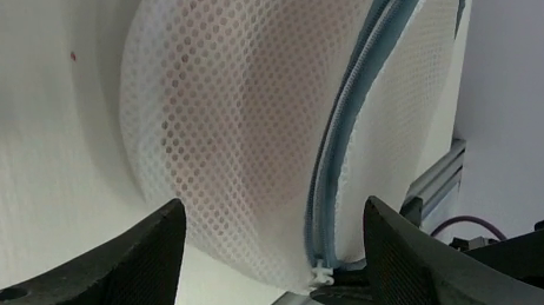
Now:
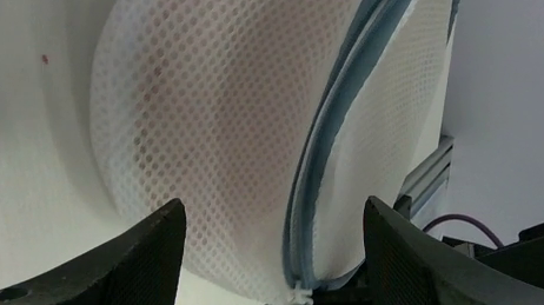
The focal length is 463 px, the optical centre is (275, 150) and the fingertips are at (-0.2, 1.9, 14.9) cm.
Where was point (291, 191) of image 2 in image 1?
[313, 174]
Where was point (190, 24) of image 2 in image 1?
[215, 14]
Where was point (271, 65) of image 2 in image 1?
[290, 55]
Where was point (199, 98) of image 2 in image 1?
[223, 85]
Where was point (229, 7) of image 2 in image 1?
out of view
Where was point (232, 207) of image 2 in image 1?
[252, 194]
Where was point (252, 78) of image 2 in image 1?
[272, 67]
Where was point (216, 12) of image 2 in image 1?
[240, 3]
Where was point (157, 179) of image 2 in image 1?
[182, 163]
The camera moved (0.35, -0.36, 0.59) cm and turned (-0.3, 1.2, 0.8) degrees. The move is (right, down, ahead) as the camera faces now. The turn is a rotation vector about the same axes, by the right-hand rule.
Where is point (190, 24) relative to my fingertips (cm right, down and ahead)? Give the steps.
In image 1: (215, 14)
Lens distortion: too large to triangulate
Depth by eye ≈ 15.8 cm
Right of the camera = (x - centre x) * depth / focal length = (190 - 275) * 15.8 / 463 = -2.9 cm
Down from the camera = (y - centre y) * depth / focal length = (24 - 150) * 15.8 / 463 = -4.3 cm
From the fingertips = (right, down, depth) - fingertips = (-2.9, -4.3, 15.8) - (-0.2, 1.9, 14.9) = (-2.7, -6.2, 0.9) cm
Would the fingertips close on that exact spot? no
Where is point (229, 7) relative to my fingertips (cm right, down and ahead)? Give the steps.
In image 1: out of view, so can't triangulate
Depth by eye ≈ 15.7 cm
Right of the camera = (x - centre x) * depth / focal length = (229 - 275) * 15.7 / 463 = -1.6 cm
Down from the camera = (y - centre y) * depth / focal length = (7 - 150) * 15.7 / 463 = -4.8 cm
From the fingertips = (right, down, depth) - fingertips = (-1.6, -4.8, 15.7) - (-0.2, 1.9, 14.9) = (-1.4, -6.7, 0.8) cm
Would the fingertips close on that exact spot? no
